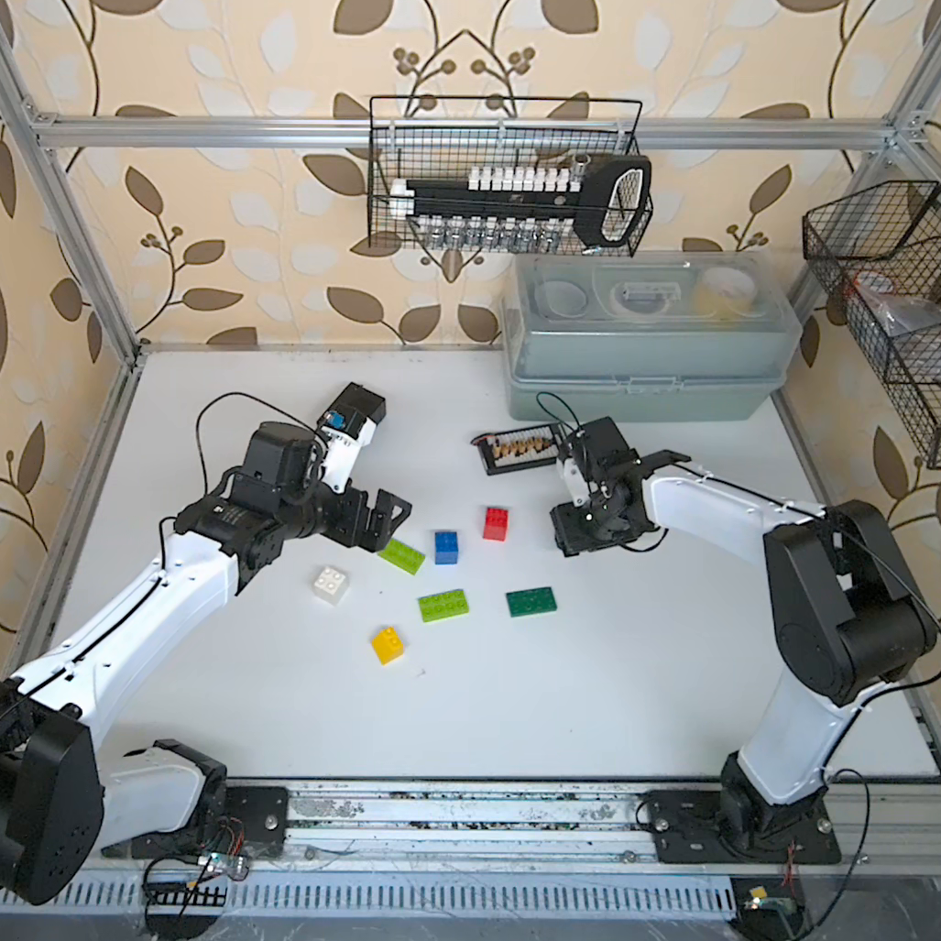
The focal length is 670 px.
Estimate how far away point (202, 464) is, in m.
0.681
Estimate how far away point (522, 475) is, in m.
1.056
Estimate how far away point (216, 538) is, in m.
0.576
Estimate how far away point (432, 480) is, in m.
1.139
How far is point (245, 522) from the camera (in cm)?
59.6
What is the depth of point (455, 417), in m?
1.130
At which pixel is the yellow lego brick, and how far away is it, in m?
(387, 640), 0.869 m
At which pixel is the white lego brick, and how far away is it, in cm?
(330, 585), 90.4 cm
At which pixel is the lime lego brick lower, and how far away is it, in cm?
(443, 606), 91.6 cm
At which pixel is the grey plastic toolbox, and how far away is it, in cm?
(587, 335), 96.0 cm
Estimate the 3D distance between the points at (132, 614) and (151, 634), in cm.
2.3
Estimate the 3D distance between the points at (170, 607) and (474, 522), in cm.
55.8
